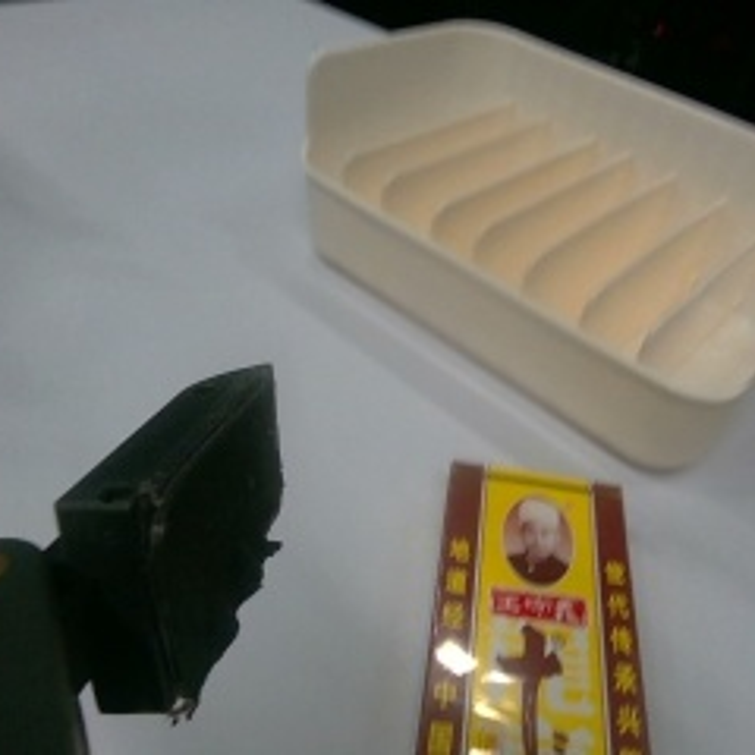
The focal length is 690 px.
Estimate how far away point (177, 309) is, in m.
0.302
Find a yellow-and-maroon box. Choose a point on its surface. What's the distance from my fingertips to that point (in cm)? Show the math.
Where the fingertips would meet: pixel (521, 416), depth ≈ 11.2 cm
Yellow-and-maroon box: pixel (536, 677), depth ≈ 17.9 cm
Forward = object depth - fingertip depth = 17.9 - 11.2 = 6.7 cm
Right of the fingertips ≈ 0.9 cm
Down from the fingertips ≈ 7.3 cm
Distance = √(forward² + right² + down²) = √(6.7² + 0.9² + 7.3²) = 9.9 cm
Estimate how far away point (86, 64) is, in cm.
48.0
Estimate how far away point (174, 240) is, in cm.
34.1
